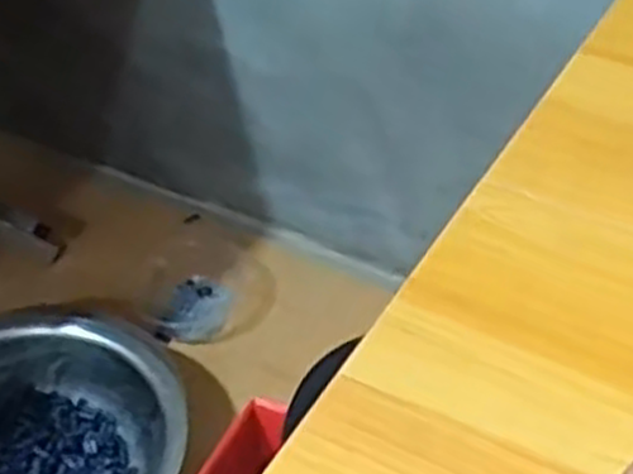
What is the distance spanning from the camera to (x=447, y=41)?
88.9cm

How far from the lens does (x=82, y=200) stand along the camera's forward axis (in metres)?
1.34

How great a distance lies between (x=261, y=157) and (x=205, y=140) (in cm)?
13.3

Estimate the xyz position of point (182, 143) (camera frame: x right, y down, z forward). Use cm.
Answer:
(-17.1, -12.0, 127.3)

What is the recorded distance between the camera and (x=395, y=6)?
0.88 metres

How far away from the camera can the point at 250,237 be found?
1.31 metres

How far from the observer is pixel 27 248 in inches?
50.64

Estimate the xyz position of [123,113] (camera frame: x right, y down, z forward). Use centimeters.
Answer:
(-23.8, -15.3, 122.8)

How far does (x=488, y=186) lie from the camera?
0.52 metres

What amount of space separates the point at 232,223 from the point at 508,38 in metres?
0.55

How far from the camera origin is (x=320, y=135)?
1092 mm

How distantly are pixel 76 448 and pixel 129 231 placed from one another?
384 mm

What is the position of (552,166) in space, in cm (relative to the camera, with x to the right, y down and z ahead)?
(12.8, -3.8, 52.9)

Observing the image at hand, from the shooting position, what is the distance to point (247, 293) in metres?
1.18

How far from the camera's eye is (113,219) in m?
1.33
